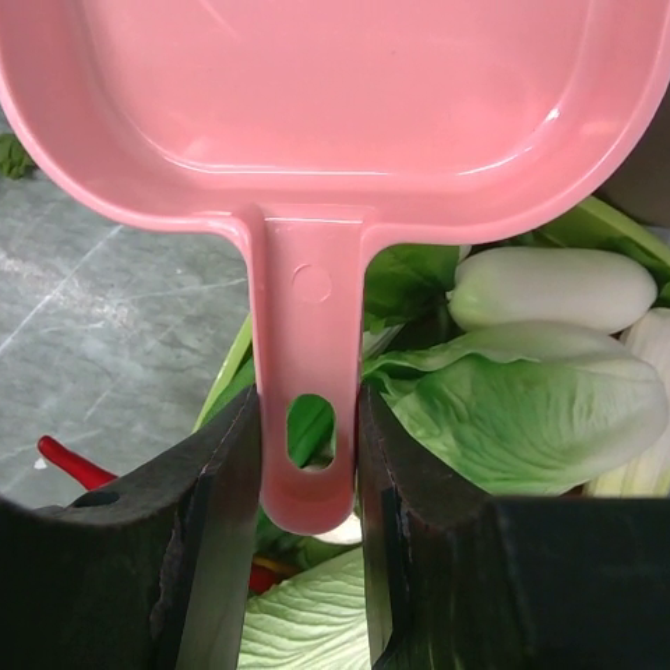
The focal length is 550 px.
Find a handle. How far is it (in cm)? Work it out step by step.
Position in the image: (306, 261)
Edge pixels: (257, 374), (359, 366)
Size in pixels = sqrt((359 - 257)**2 + (374 - 366)**2) = 102 px
True size ~ 2.4 cm
Depth = focal length * true size / size in pixels = 550 * 2.4 / 102 = 12.9 cm
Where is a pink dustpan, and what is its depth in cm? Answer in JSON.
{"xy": [324, 133], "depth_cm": 13.1}
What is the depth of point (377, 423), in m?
0.113
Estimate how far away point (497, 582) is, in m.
0.032
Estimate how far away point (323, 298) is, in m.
0.126
